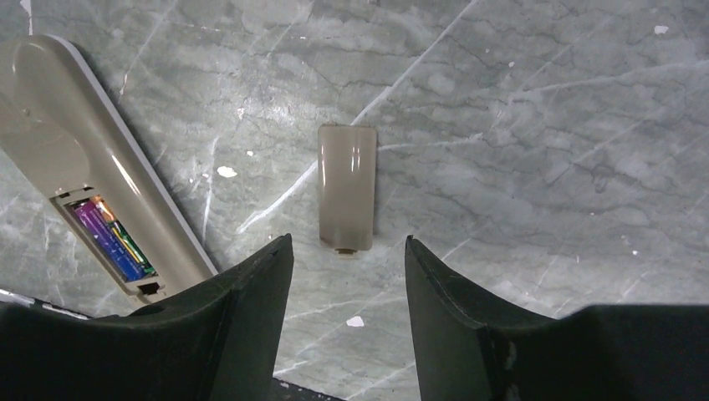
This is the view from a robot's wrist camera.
Operator: Is the point at x=448, y=135 more distant from the camera than 30 centimetres?
Robot: no
Operator: Estimate how far from the lens the point at x=376, y=124 is. Answer in cm.
Robot: 14.5 centimetres
Operator: Can you tell how far the point at x=544, y=78 is from the camera in cm?
Robot: 13.2 centimetres
